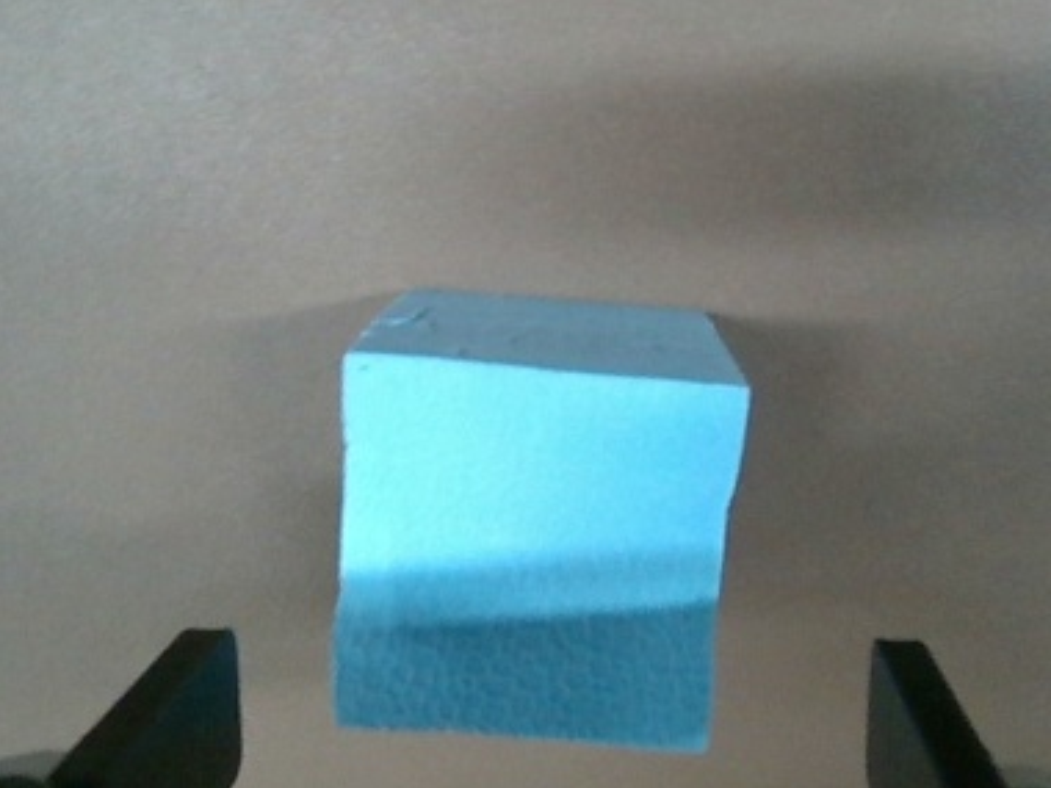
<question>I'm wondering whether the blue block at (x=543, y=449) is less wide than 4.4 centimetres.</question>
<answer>no</answer>
